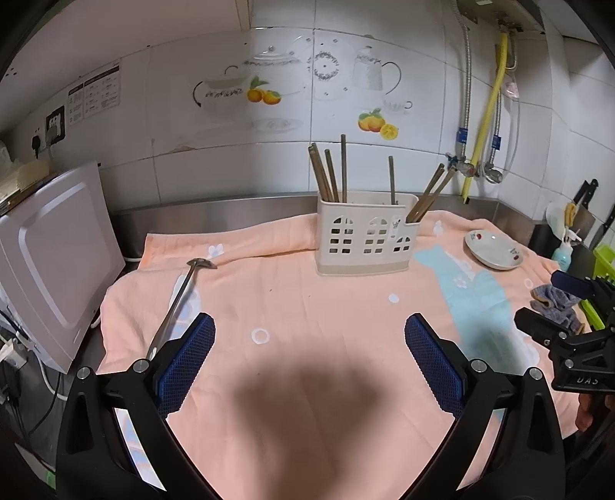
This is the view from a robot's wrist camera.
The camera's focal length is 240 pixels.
range to the spot at [334, 257]: 42.0 cm.
camera-to-spot at [243, 245] distance: 46.2 cm.
sensor-to-spot at [269, 86] distance: 36.8 cm.
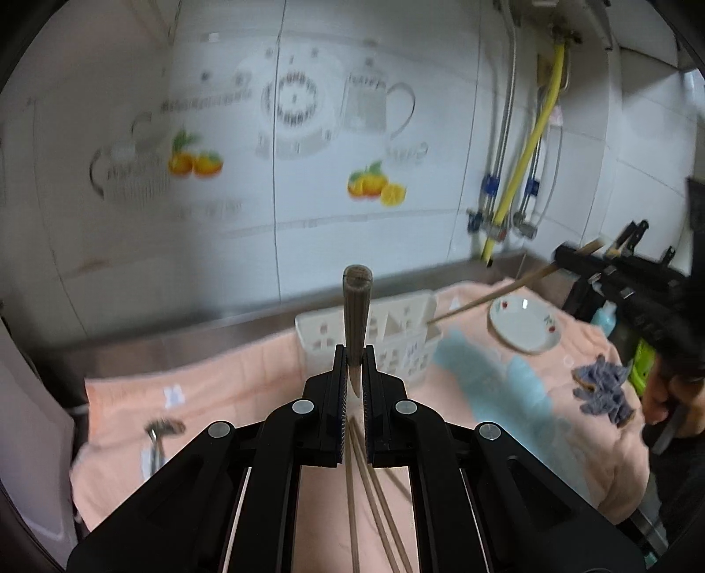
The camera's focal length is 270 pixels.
range to the spot at [551, 95]: 30.5 cm.
camera-to-spot at [552, 452] distance: 27.9 cm.
sensor-to-spot at [337, 175] distance: 33.3 cm.
